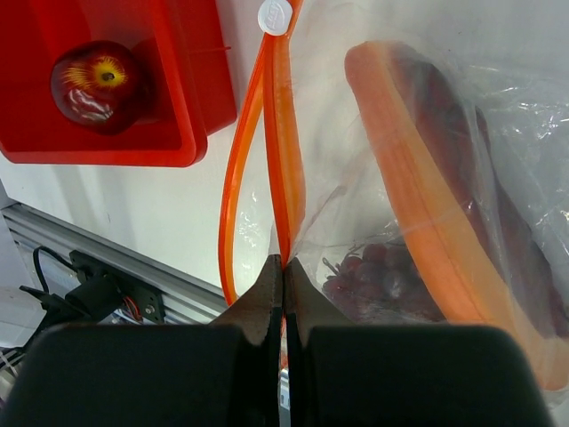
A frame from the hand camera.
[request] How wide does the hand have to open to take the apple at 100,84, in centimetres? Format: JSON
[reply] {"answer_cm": 7}
